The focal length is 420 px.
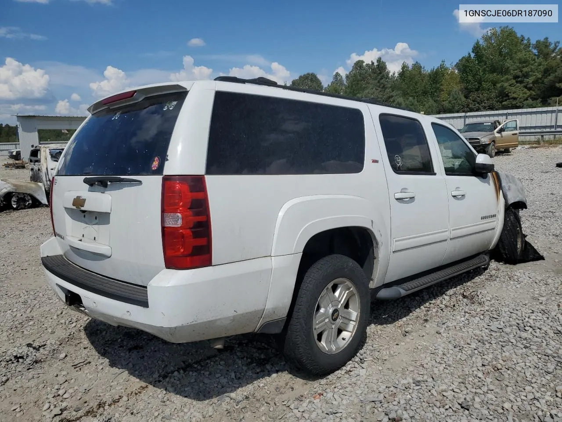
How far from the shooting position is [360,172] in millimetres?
3188

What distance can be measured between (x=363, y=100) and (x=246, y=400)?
2531 mm

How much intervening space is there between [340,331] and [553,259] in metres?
3.94

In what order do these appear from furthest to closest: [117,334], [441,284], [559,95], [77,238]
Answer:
[559,95], [441,284], [117,334], [77,238]

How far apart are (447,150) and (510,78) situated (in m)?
54.0

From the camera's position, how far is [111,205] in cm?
253

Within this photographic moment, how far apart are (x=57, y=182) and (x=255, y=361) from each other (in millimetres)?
2046

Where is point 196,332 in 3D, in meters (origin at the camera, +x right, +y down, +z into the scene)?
(-0.48, 0.69, 2.36)

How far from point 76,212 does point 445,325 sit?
321cm

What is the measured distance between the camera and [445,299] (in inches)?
173

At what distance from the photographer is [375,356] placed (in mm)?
3299

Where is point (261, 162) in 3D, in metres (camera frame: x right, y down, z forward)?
(-0.12, -0.30, 2.58)

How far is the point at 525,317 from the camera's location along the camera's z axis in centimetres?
380

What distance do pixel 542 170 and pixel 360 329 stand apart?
48.1 feet

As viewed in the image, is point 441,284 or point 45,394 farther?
point 441,284

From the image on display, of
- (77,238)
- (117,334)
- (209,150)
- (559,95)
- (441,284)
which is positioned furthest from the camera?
(559,95)

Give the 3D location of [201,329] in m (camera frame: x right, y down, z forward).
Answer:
(-0.45, 0.67, 2.35)

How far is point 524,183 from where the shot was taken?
12227 mm

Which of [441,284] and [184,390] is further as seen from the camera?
[441,284]

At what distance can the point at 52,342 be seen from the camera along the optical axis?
367cm

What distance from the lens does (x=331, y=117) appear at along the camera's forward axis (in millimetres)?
3146

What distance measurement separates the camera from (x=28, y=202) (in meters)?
12.3
